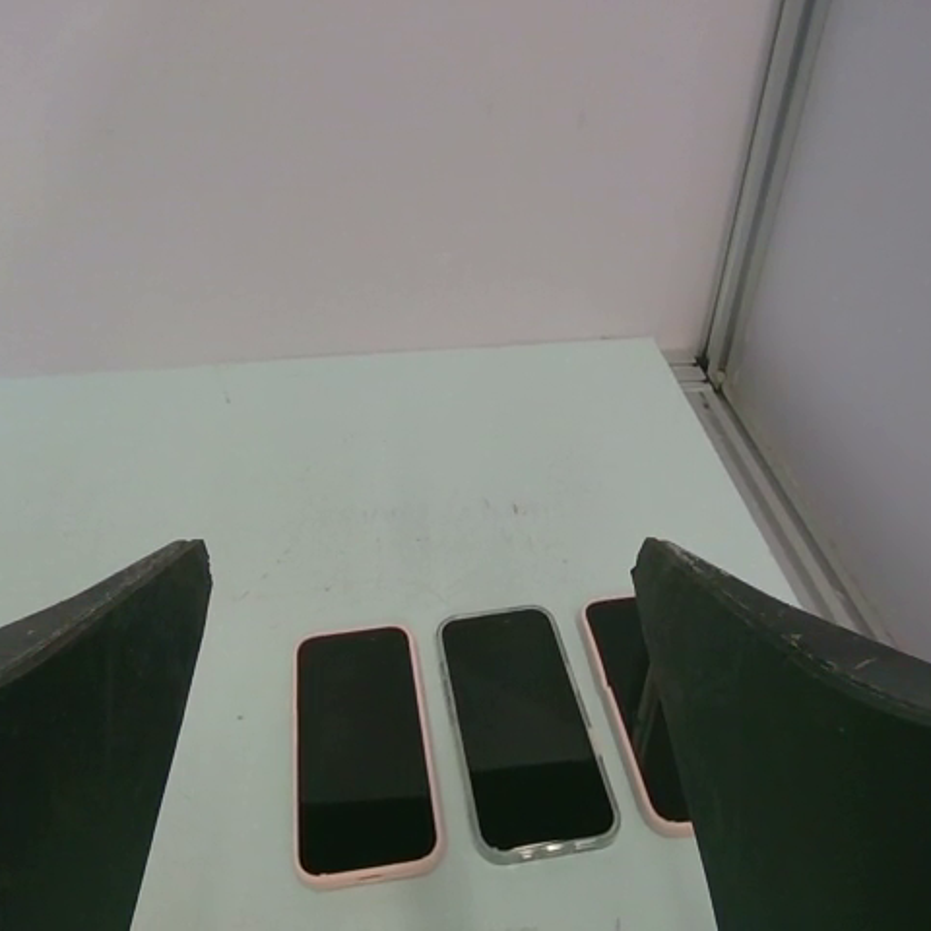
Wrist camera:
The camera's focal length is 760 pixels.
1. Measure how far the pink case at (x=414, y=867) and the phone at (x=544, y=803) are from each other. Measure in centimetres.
7.3 centimeters
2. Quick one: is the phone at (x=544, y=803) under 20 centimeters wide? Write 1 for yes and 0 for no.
1
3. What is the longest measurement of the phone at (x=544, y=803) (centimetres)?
14.6 centimeters
